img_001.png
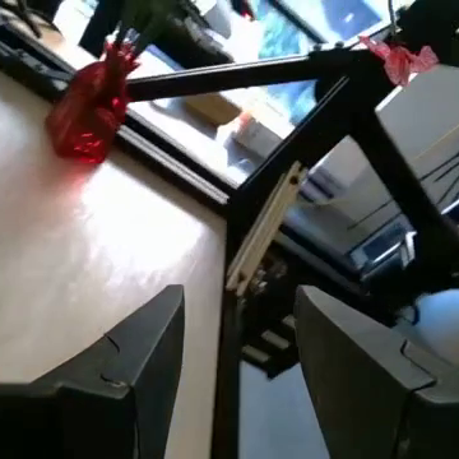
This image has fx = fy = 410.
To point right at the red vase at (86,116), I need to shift 104 millimetres left and 28 millimetres up.
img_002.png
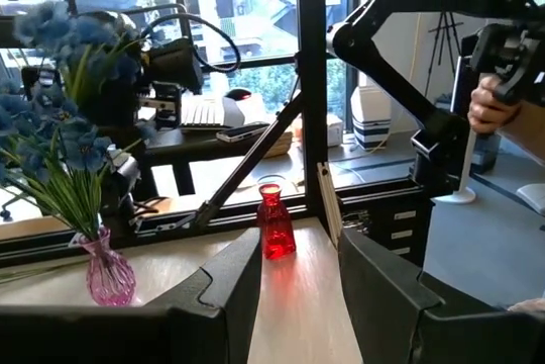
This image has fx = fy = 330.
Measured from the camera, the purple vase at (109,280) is 430 millimetres away.
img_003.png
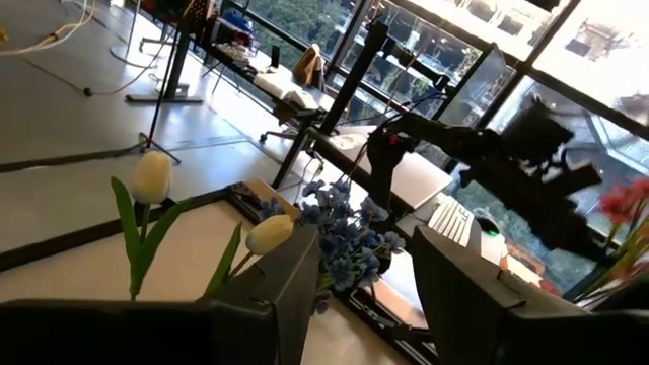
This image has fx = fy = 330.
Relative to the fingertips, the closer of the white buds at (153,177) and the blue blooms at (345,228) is the white buds.
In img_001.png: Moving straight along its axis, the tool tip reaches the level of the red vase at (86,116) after 286 millimetres.
